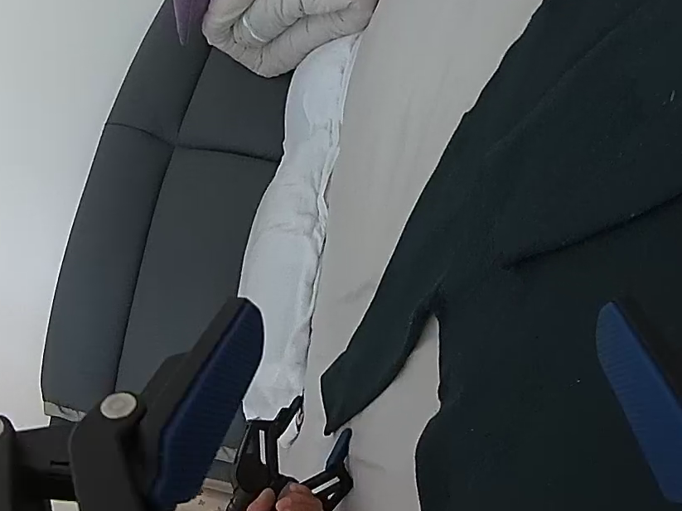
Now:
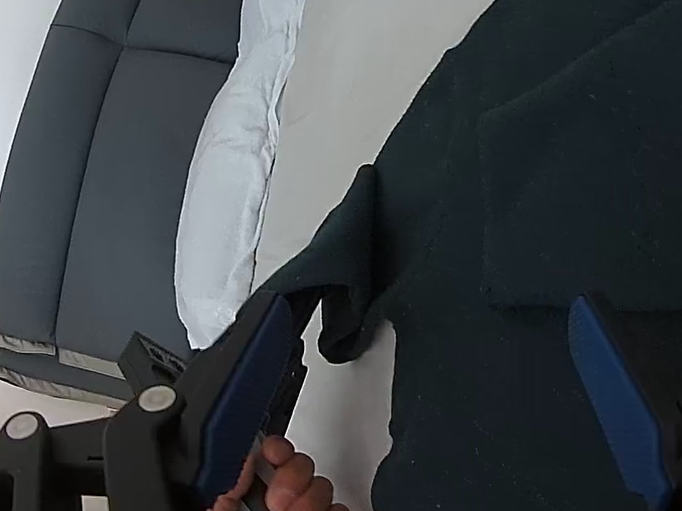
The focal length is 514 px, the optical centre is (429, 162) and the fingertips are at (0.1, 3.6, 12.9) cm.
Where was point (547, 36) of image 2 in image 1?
[526, 89]
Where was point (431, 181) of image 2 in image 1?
[455, 209]
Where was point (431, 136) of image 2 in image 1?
[454, 179]
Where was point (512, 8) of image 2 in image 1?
[506, 73]
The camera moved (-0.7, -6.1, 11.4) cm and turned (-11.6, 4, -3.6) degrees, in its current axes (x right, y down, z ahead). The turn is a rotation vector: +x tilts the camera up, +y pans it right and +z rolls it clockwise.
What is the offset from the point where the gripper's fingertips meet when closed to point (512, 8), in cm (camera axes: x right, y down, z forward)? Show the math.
Match in image 1: (506, 73)
Lens distortion: too large to triangulate
Depth by eye ≈ 27.3 cm
Right of the camera ≈ 4.6 cm
Down from the camera ≈ -8.5 cm
Offset = (right, down, depth) − fingertips = (4.6, -8.5, 27.3) − (0.1, 3.6, 12.9) = (4.5, -12.1, 14.4) cm
Between the fingers? no
